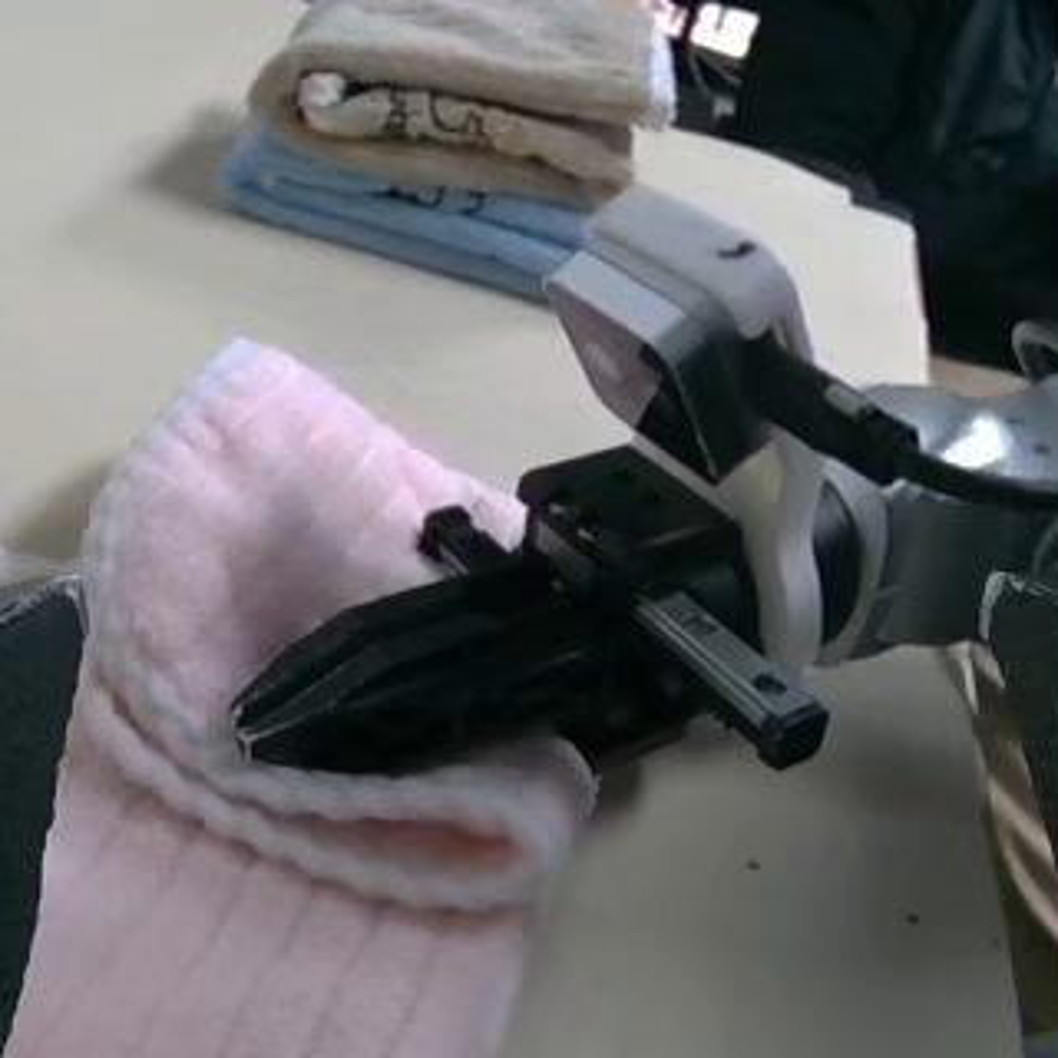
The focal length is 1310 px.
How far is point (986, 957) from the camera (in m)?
0.279
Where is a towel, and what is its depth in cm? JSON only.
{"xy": [405, 81], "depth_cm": 49.6}
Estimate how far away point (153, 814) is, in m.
0.243
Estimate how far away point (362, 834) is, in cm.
24.3
